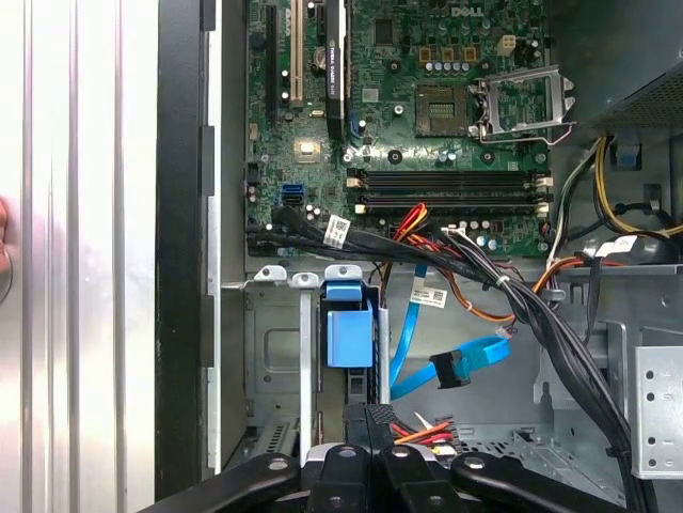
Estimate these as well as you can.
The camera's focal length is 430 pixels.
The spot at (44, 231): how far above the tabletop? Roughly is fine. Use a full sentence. Measured up from the tabletop, the spot at (44, 231) is at 0 centimeters.
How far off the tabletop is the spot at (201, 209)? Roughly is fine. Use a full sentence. Measured up from the tabletop, the spot at (201, 209) is at 17 centimeters.
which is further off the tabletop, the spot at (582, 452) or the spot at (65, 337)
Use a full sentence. Of the spot at (582, 452) and the spot at (65, 337), the spot at (582, 452) is higher.
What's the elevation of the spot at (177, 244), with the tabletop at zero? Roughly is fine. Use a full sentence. Relative to the tabletop, the height of the spot at (177, 244) is 17 centimeters.
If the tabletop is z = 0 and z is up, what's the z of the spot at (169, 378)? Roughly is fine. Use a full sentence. Relative to the tabletop, the height of the spot at (169, 378) is 17 centimeters.
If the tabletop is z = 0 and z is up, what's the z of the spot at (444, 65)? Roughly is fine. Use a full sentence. The spot at (444, 65) is 2 centimeters above the tabletop.
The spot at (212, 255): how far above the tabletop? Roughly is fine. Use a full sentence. The spot at (212, 255) is 17 centimeters above the tabletop.
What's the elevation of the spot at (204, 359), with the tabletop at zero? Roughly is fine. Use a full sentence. The spot at (204, 359) is 17 centimeters above the tabletop.
